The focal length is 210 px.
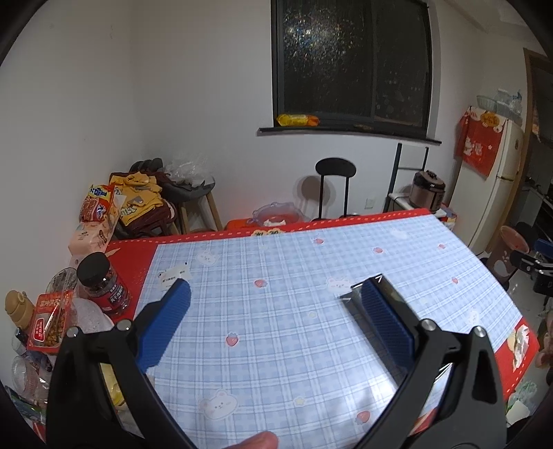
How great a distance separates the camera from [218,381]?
29.1cm

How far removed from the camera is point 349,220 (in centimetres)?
70.9

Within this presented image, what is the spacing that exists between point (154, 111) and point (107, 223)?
2.584ft

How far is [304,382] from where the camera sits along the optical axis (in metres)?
0.294

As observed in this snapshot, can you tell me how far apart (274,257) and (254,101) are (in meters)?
0.963

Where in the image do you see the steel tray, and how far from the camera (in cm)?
[352,298], 44.0 cm

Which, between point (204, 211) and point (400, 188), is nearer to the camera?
point (204, 211)

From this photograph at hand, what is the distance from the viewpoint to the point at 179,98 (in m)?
0.991

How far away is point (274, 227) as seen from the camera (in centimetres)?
68.6

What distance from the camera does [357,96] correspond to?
124.9cm

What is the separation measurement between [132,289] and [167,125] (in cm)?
100.5

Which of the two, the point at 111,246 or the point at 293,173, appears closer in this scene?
the point at 111,246

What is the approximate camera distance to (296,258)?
22.25 inches

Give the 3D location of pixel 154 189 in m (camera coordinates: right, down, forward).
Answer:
(-0.563, -0.151, 0.862)

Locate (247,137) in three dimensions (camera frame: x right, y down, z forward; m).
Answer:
(-0.172, -0.506, 1.199)

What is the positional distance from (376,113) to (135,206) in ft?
5.486

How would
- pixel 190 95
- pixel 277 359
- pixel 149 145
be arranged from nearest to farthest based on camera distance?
pixel 277 359, pixel 190 95, pixel 149 145

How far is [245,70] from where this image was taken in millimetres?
984
